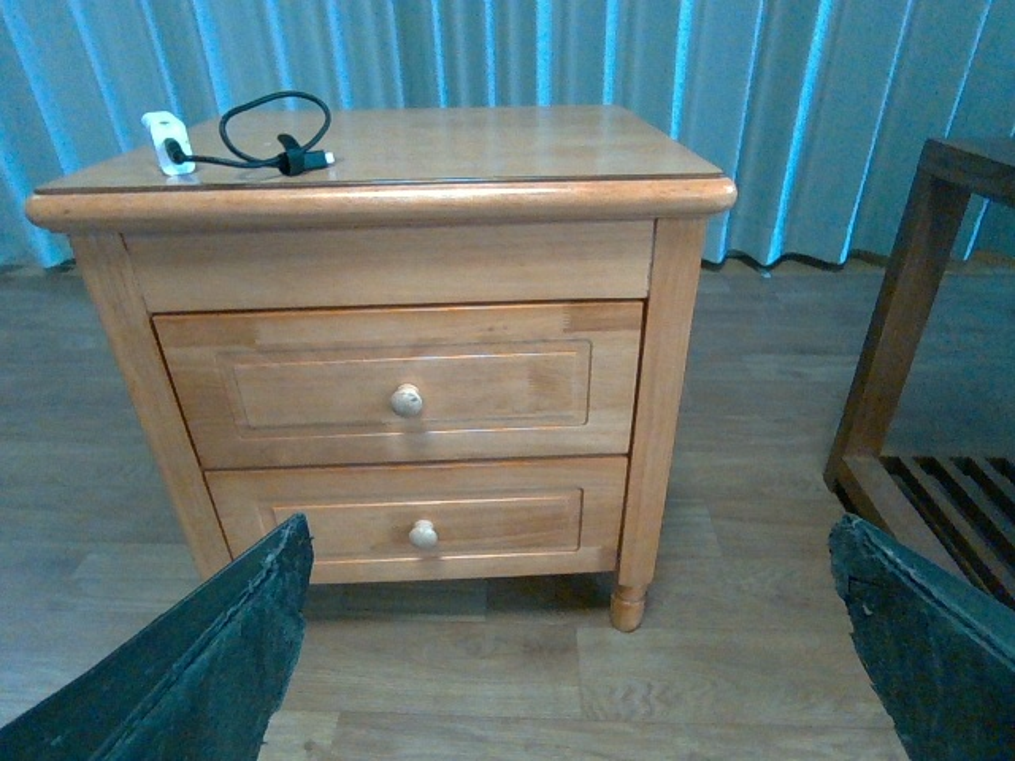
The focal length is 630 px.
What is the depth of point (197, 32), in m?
1.415
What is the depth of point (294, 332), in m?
0.479
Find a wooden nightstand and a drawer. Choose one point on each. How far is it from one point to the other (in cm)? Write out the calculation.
Wooden nightstand: at (417, 344), depth ≈ 49.0 cm
Drawer: at (287, 389), depth ≈ 50.5 cm
Offset in the image plane ≈ 11.2 cm
Depth offset = 50.5 - 49.0 = 1.5 cm
Total distance = √(offset in the image plane² + depth offset²) = √(11.2² + 1.5²) = 11.3 cm
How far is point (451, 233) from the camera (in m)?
0.441
